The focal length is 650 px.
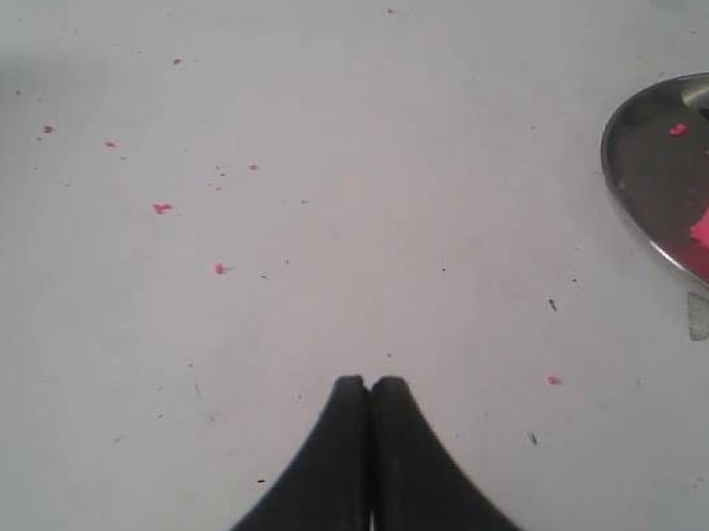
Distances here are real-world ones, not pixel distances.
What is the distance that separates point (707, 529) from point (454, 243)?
0.548 feet

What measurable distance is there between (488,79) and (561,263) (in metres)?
0.192

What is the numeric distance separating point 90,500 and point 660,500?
0.210 metres

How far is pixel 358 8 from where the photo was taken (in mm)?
554

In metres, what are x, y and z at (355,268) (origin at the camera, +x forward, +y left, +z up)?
(0.326, -0.001, -0.002)

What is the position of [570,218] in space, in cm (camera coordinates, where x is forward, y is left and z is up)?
(36.0, -12.0, 2.6)

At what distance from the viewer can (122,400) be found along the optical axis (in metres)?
0.269

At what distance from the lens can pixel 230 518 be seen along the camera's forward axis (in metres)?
0.235

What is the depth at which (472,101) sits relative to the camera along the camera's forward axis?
447 mm

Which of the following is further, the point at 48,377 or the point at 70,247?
the point at 70,247

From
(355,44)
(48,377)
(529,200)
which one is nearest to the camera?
(48,377)

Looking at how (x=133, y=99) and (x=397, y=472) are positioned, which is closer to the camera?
(x=397, y=472)

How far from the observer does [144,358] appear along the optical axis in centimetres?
28.4

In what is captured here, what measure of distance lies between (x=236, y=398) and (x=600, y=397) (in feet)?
0.503

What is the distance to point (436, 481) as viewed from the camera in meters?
0.081

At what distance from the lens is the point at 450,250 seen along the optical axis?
13.34 inches

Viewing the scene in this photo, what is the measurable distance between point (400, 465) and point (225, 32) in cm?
49.2

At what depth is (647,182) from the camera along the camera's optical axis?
1.245ft

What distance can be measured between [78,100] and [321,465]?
0.415 meters

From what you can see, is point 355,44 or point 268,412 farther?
point 355,44

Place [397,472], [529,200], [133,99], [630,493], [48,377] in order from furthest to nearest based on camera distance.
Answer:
[133,99]
[529,200]
[48,377]
[630,493]
[397,472]

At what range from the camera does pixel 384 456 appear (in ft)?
0.290

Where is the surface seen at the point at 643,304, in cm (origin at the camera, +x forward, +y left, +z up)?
(31.6, -14.1, -1.9)
